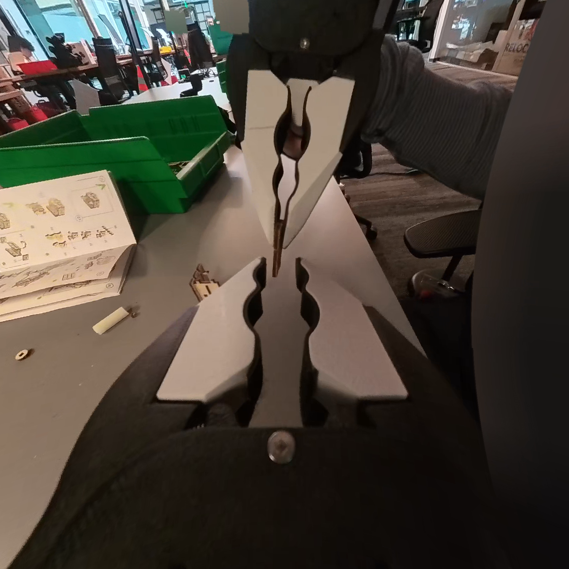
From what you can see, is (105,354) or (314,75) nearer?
(314,75)

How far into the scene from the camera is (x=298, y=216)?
14.6 cm

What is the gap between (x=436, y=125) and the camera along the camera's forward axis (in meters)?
0.22

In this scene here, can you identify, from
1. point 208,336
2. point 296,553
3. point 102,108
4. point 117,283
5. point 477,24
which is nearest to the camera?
point 296,553

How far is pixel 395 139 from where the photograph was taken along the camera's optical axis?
0.760 ft

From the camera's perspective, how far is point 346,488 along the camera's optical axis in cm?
4.5

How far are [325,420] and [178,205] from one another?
31.9cm

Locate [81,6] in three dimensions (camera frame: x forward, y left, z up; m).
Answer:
(4.345, 3.687, 5.067)

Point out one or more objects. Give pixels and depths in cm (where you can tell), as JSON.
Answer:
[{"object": "instruction booklet", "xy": [55, 231], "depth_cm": 28.5}, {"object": "ring", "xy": [24, 354]}, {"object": "grey table", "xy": [77, 385], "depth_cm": 18.2}, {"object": "white stick", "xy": [109, 320], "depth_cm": 21.3}, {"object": "small wooden sub-assembly", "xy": [203, 284], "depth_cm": 19.7}]

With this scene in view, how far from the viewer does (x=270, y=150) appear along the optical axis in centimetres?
14.2

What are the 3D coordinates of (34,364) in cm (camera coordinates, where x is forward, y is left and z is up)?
(19.9, 20.8, -6.7)

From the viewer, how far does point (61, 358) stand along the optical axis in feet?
0.66

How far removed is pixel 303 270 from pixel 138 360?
3.16 inches

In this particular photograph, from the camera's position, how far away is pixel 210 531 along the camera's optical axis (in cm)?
4.0

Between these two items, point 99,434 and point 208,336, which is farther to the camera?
point 208,336

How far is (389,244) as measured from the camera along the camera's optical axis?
50.61 inches

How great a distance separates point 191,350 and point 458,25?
703.5 cm

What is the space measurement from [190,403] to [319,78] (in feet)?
0.62
